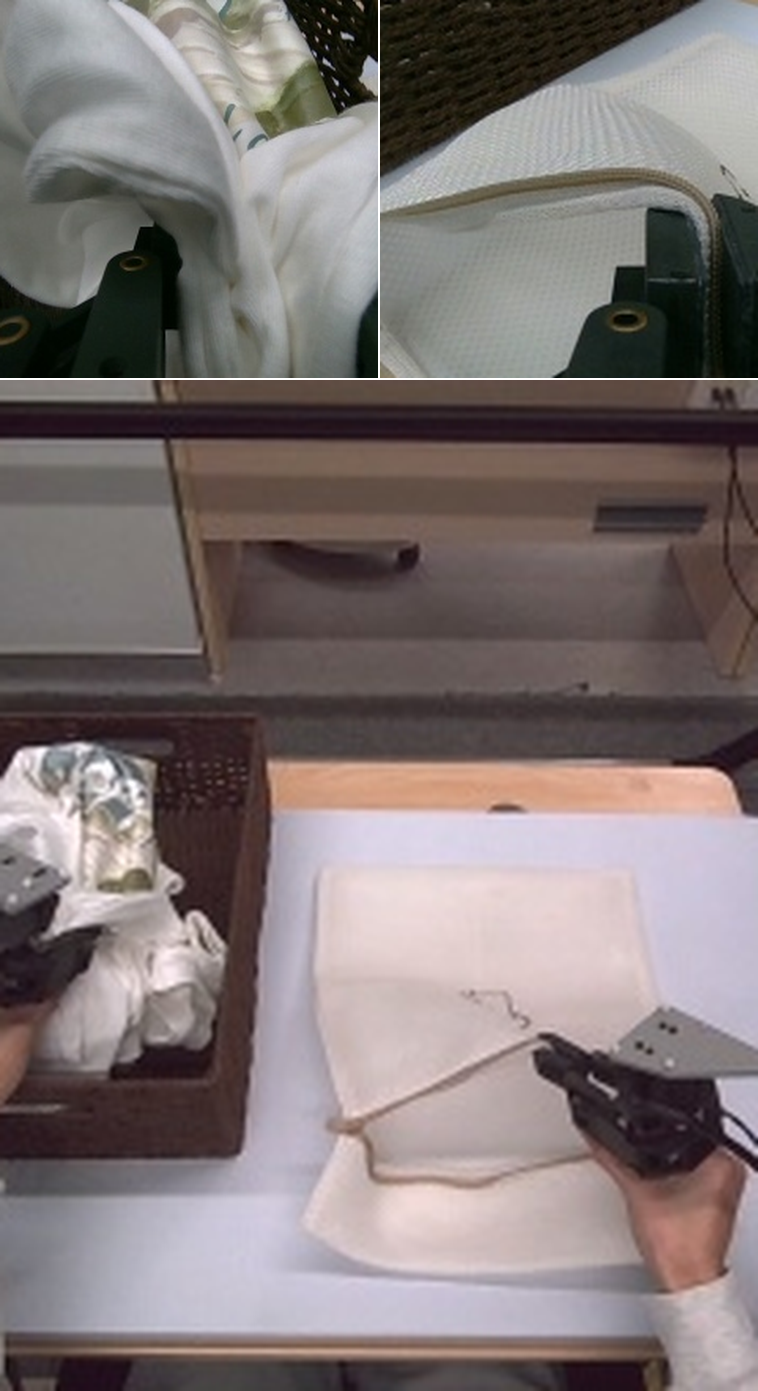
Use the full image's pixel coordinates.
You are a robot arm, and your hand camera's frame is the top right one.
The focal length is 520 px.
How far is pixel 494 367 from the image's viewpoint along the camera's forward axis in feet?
0.657

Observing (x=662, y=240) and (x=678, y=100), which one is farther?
(x=678, y=100)

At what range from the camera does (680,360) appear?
0.077 metres

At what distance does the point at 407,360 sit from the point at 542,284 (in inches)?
2.31

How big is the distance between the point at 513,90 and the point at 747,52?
16.5 centimetres

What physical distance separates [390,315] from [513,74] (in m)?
0.170

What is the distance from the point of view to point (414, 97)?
29.7 cm

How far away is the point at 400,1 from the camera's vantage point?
26.9cm

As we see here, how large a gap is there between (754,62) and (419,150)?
8.82 inches

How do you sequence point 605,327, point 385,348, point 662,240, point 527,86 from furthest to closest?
1. point 527,86
2. point 385,348
3. point 662,240
4. point 605,327

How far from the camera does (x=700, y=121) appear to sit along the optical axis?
0.301 metres

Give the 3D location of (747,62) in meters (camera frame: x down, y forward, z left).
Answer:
(-0.088, 0.344, -0.124)

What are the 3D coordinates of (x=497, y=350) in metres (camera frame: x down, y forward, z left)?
(0.063, 0.205, 0.027)

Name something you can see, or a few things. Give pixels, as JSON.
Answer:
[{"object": "beige zipper tape", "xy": [510, 192]}]

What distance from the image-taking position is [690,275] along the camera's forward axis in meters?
0.078

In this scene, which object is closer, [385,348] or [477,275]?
[385,348]

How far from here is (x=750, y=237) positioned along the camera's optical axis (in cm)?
8.6

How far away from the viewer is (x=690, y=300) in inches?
3.00
